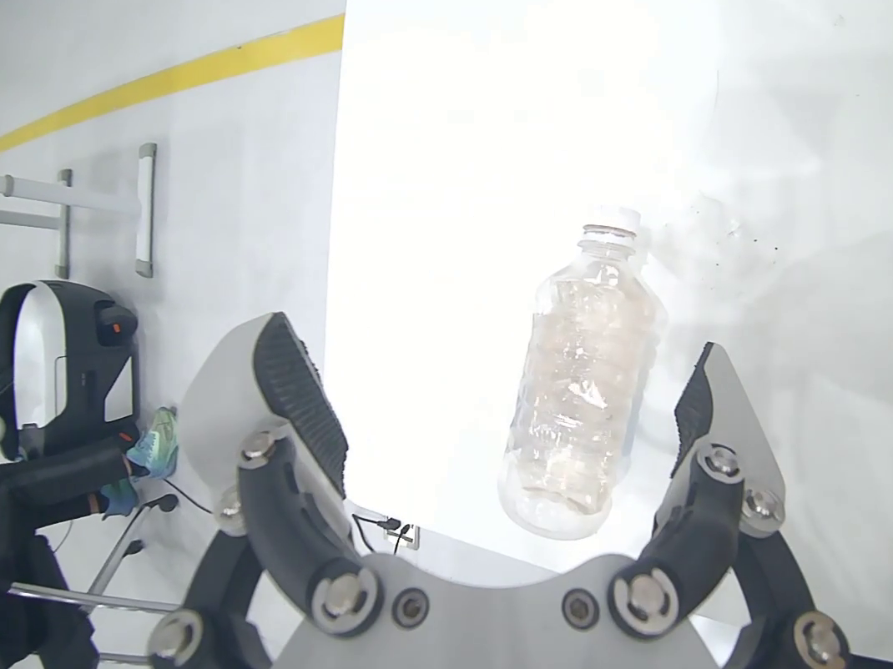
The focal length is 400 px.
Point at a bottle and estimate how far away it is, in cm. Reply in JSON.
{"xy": [564, 462], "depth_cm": 21.6}
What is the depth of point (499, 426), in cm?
28.6
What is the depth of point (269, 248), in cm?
117.2
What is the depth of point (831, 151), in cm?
20.7
